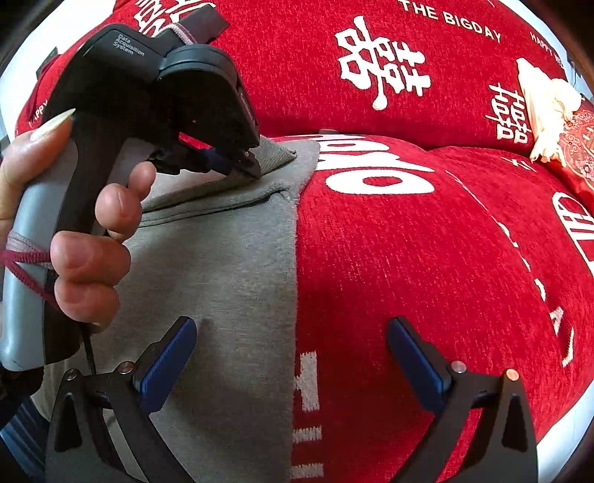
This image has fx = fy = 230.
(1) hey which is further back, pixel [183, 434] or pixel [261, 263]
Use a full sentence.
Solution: Ranking pixel [183, 434] and pixel [261, 263] by depth, the farther comes out as pixel [261, 263].
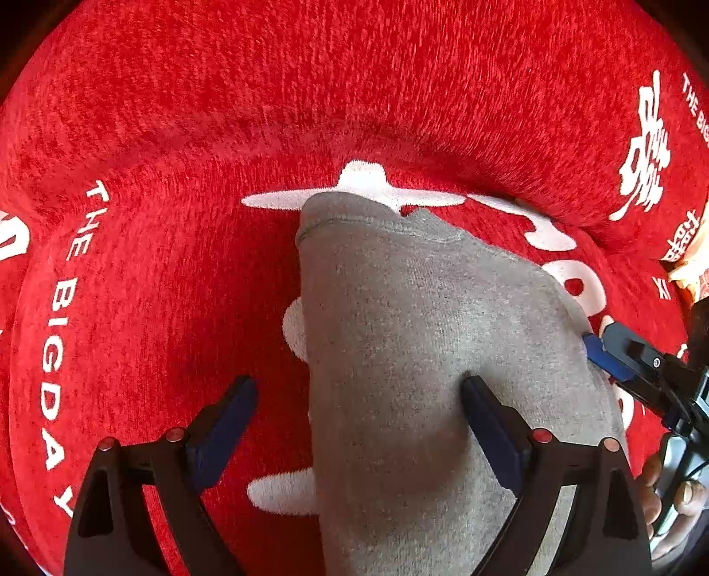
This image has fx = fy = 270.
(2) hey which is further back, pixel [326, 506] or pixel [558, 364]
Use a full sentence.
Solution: Ranking pixel [326, 506] and pixel [558, 364] by depth, the farther comes out as pixel [558, 364].
